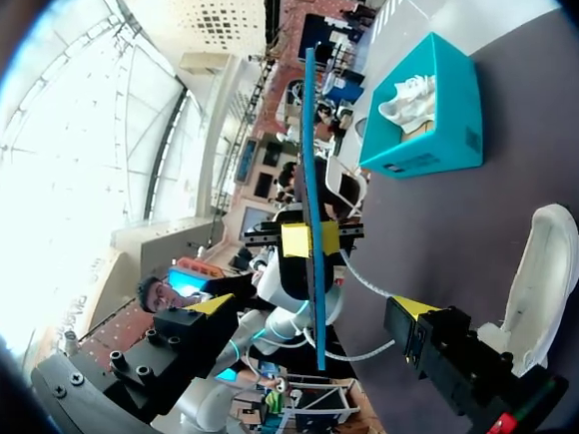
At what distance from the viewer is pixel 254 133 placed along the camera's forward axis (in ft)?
23.169

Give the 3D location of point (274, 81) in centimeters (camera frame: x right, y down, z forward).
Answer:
(-66.3, -473.9, 624.8)

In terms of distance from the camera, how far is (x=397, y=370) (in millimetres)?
347

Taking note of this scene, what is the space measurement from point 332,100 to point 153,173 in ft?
21.538

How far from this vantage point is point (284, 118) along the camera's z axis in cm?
643.2

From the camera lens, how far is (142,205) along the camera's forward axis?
626.6 centimetres

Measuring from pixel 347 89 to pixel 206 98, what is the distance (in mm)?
5421

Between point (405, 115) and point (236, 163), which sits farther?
point (236, 163)

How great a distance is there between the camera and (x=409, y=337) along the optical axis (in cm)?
7.3

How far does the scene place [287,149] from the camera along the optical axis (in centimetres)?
691.2

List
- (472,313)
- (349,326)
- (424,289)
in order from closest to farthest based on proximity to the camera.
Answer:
(472,313) < (424,289) < (349,326)

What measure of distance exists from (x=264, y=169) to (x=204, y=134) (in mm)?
2716

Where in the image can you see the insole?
(309, 156)

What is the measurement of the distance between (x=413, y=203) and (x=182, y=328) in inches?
22.82

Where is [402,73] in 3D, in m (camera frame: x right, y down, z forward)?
(0.310, -0.421, 0.434)

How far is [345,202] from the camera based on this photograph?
1.894 metres

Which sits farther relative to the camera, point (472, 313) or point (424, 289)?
point (424, 289)

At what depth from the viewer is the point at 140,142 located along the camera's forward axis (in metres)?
5.495
